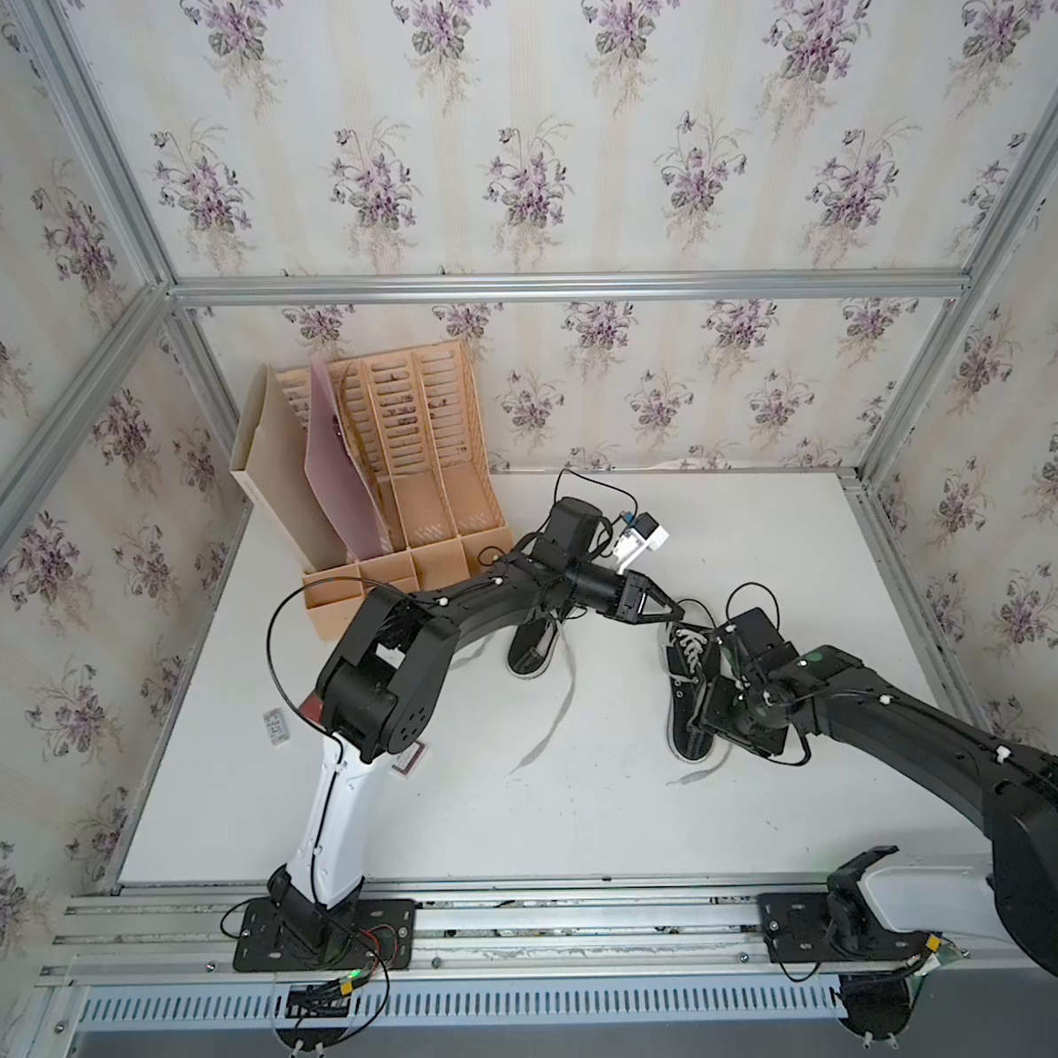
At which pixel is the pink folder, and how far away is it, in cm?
(342, 486), 96.2 cm
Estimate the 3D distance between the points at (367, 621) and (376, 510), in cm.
39.8
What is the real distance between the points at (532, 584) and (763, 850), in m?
0.468
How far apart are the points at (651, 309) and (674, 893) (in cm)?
83.7
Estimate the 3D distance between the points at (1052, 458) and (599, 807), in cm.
76.0
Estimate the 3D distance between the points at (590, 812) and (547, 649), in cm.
22.9
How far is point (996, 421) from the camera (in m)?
0.950
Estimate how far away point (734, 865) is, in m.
0.804
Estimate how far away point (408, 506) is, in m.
1.213
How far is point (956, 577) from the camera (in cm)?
105.2
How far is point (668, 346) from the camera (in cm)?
108.7
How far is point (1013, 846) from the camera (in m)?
0.431
